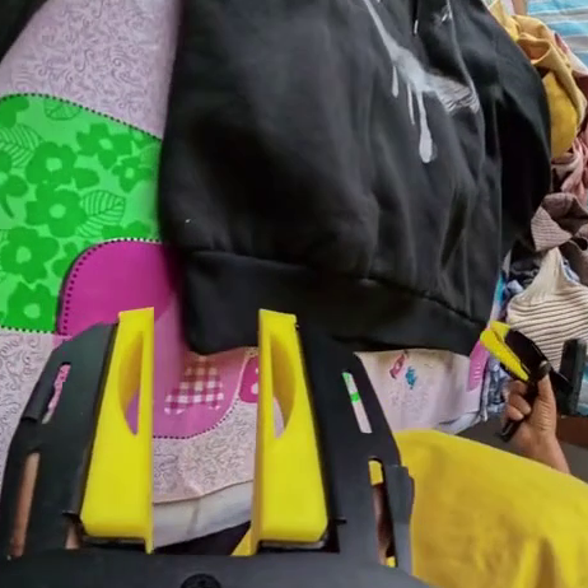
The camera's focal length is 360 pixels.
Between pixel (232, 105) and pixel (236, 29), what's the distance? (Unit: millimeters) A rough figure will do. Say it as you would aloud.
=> Fifty-six millimetres.
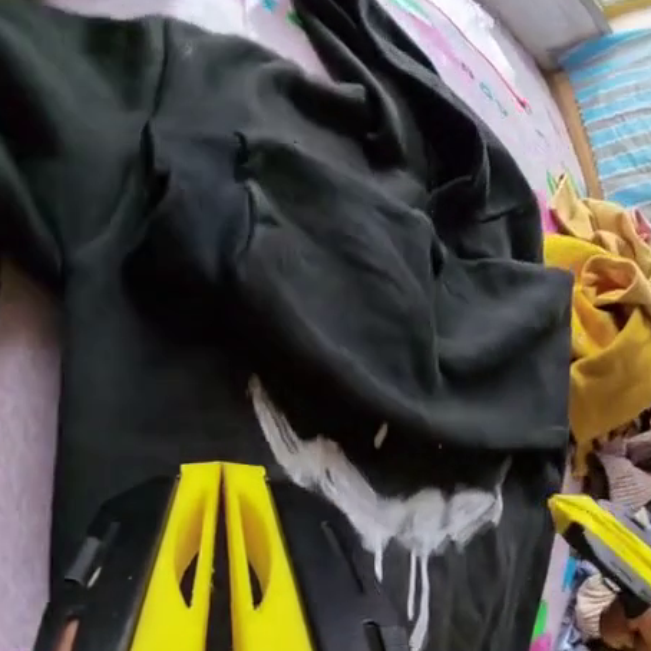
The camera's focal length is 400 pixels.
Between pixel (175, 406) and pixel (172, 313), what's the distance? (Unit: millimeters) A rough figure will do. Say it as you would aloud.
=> Forty-eight millimetres.
